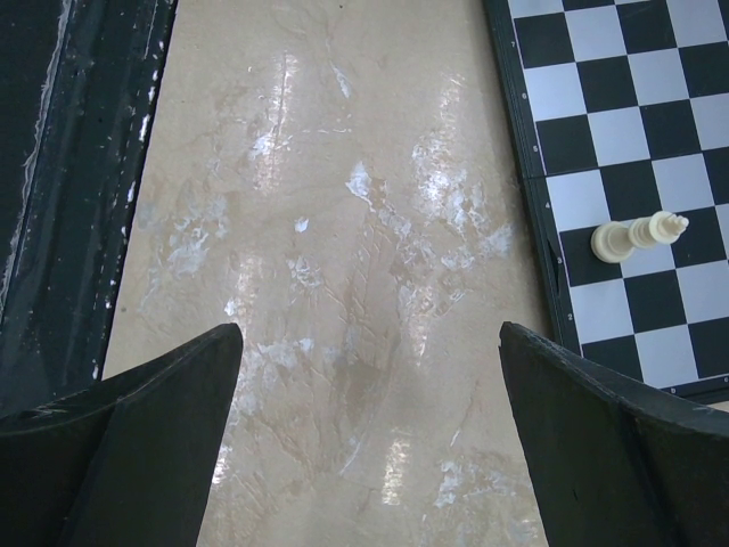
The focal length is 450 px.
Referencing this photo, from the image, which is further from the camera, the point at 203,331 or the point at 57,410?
the point at 203,331

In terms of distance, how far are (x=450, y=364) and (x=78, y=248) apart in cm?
24.7

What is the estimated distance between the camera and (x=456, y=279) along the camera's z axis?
0.294 m

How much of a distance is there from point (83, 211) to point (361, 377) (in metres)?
0.206

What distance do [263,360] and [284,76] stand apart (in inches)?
7.42

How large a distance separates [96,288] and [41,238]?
0.154ft

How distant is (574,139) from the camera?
0.933 feet

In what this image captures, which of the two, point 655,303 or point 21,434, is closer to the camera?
point 21,434

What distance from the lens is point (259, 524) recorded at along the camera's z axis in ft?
0.906

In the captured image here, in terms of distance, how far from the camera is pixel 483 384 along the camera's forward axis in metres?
0.290

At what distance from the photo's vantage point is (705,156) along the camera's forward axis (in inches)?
11.33

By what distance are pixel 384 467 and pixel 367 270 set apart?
0.126 metres

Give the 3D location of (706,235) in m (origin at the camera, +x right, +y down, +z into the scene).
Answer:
(0.214, -0.029, 0.284)

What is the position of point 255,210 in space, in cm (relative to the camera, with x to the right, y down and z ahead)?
(-7.7, -4.6, 29.2)

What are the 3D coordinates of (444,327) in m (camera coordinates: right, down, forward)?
(0.046, 0.031, 0.292)

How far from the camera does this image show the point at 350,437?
0.283m

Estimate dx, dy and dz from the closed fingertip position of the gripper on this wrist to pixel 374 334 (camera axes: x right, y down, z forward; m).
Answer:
(0.002, 0.017, 0.140)

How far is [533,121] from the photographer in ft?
0.933

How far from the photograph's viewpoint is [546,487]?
0.360ft

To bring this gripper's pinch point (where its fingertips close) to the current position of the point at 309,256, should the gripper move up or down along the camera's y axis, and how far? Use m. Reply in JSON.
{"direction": "up", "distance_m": 0.033}

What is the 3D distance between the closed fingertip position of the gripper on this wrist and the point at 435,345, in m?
0.149

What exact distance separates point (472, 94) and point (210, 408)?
26.9 cm

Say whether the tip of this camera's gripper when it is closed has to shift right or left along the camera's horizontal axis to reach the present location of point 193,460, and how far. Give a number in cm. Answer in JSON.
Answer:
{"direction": "left", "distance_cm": 4.4}

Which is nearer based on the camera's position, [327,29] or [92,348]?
[92,348]

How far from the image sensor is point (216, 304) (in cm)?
28.5
